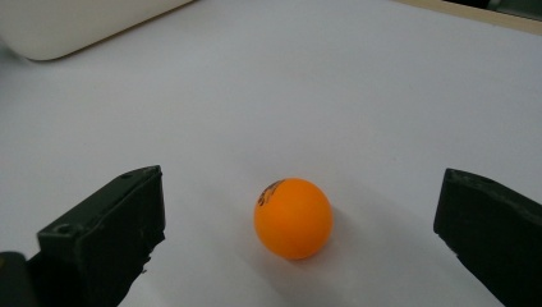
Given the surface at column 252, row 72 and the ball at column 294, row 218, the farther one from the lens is the surface at column 252, row 72.
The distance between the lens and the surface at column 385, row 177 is 177mm.
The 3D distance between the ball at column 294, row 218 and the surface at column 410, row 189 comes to 86mm.
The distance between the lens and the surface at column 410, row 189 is 170mm.
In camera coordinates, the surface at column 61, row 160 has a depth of 201mm.
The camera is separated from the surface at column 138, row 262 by 65mm.
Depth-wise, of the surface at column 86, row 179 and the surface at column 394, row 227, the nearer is the surface at column 394, row 227.
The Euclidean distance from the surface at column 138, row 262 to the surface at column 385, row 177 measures 153mm.
